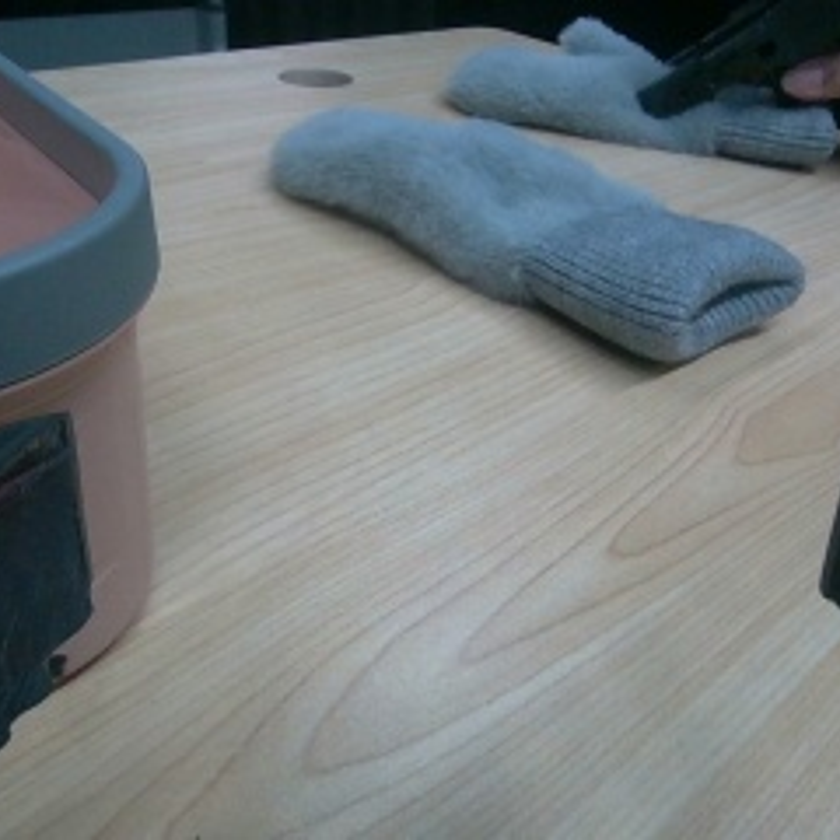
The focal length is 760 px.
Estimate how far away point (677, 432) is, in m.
0.225
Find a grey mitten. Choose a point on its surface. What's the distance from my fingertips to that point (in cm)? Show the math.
Where the fingertips would meet: at (450, 470), depth ≈ 11.4 cm
Grey mitten: at (551, 236), depth ≈ 26.8 cm
Forward = object depth - fingertip depth = 26.8 - 11.4 = 15.4 cm
Right of the fingertips ≈ 4.9 cm
Down from the fingertips ≈ -7.3 cm
Distance = √(forward² + right² + down²) = √(15.4² + 4.9² + (-7.3)²) = 17.7 cm
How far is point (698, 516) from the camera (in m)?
0.198
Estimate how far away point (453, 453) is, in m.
0.211
